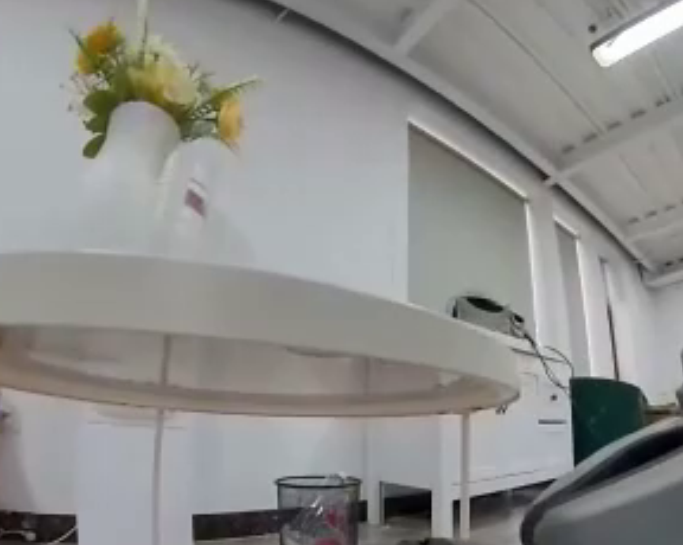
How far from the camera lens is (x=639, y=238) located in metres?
3.62

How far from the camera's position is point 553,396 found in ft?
4.85

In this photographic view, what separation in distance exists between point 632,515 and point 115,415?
3.528ft

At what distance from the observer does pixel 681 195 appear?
3.08 meters

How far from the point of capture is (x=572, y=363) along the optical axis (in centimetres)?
278.4

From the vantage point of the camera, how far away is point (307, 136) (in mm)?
1960

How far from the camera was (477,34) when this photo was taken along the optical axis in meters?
2.29

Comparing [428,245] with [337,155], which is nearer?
[337,155]

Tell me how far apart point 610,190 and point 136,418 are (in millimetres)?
4508

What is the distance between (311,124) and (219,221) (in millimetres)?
814

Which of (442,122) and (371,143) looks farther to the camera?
(442,122)

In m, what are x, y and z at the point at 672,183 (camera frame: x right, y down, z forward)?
(3.523, -1.216, 2.985)

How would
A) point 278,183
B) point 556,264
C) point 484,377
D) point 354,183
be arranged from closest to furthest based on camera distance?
1. point 484,377
2. point 278,183
3. point 354,183
4. point 556,264

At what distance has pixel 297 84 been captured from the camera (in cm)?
206.2

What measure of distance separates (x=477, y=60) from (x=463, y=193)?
3.350ft

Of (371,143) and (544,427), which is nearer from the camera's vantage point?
(544,427)

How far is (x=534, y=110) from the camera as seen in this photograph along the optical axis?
2.75 metres

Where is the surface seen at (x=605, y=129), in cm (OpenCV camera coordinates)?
(227.1, -143.5, 269.0)

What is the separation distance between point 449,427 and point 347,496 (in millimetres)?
499

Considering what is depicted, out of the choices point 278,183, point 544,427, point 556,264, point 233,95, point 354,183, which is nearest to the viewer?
point 233,95

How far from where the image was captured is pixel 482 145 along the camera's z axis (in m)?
2.91

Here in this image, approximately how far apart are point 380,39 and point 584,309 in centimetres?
312.2

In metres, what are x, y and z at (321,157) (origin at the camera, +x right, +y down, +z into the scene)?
(-0.115, -0.610, 1.951)
